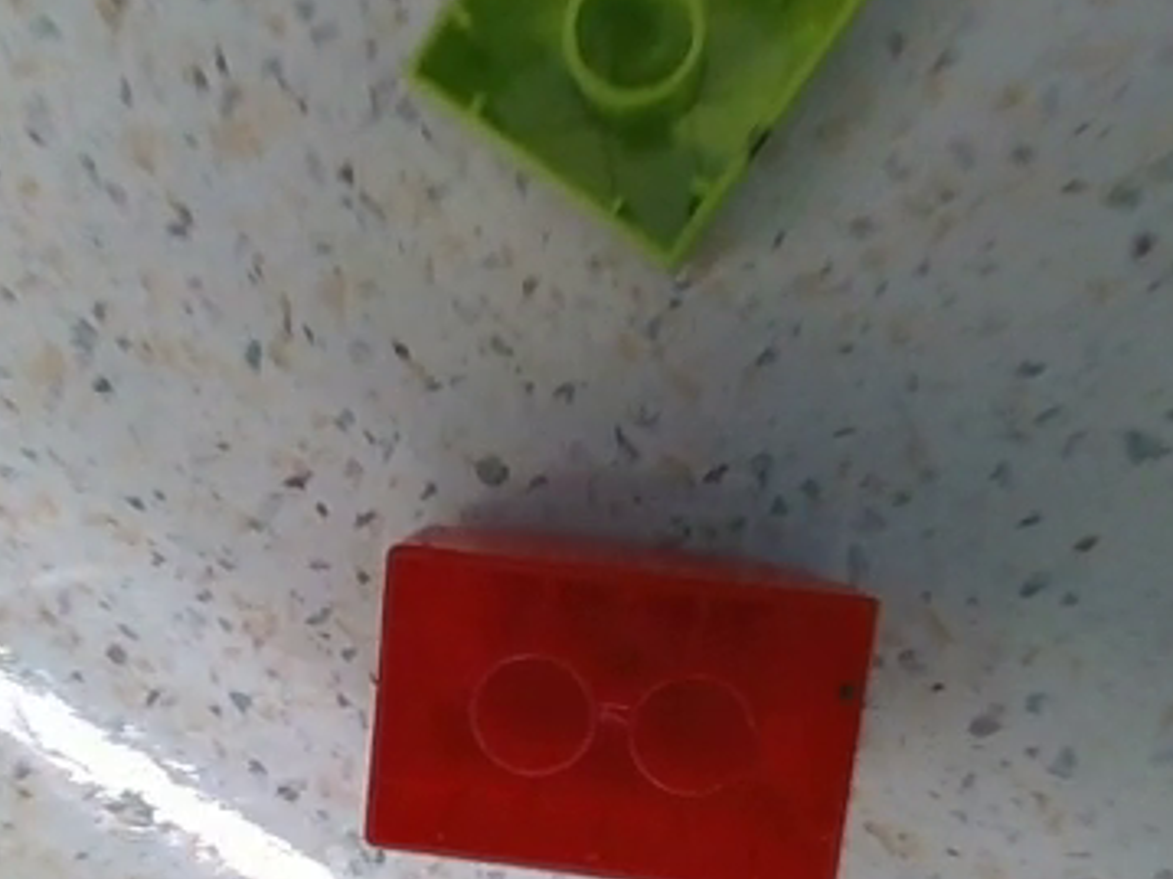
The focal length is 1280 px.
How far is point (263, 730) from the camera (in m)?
0.156
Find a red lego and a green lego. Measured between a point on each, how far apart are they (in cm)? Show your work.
Red lego: pixel (622, 713), depth ≈ 12.7 cm
Green lego: pixel (651, 4), depth ≈ 11.9 cm
Difference in the image plane ≈ 6.7 cm
Depth difference = 12.7 − 11.9 = 0.8 cm
Straight-line distance = √(difference in the image plane² + depth difference²) = √(6.7² + 0.8²) = 6.7 cm
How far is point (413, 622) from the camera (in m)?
0.128
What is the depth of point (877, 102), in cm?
13.5
